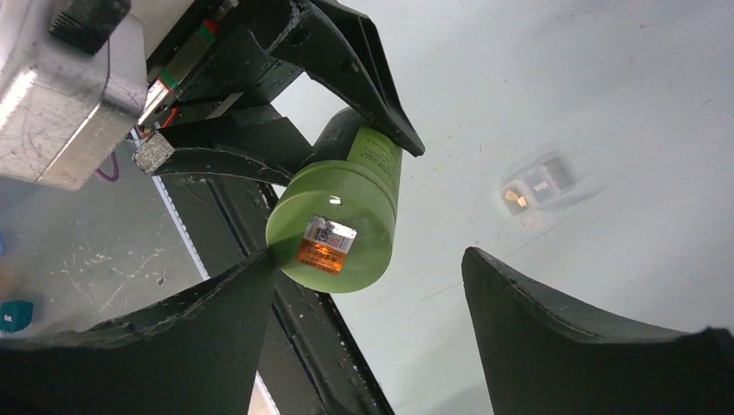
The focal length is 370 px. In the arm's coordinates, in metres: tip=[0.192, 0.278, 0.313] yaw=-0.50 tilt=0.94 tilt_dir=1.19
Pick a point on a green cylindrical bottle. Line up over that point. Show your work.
Green cylindrical bottle: pixel (330, 231)
Spot straight below the gripper: (368, 251)
Offset right in the picture ~ -0.011 m
Offset up in the picture ~ 0.009 m
Picture right, in the arm's axes = (cos(yaw), sin(yaw)) = (cos(-0.50), sin(-0.50)) = (0.878, -0.479)
Picture up, in the arm's axes = (-sin(yaw), cos(yaw)) = (0.479, 0.878)
Move = offset right * picture right + offset up * picture up = -0.011 * (0.878, -0.479) + 0.009 * (0.479, 0.878) = (-0.005, 0.013) m
New position = tip + move = (0.192, 0.278) + (-0.005, 0.013) = (0.187, 0.291) m
Length of the move = sqrt((-0.005)**2 + 0.013**2) = 0.014 m
Already lined up (within 0.02 m)? 0.014 < 0.02, so yes
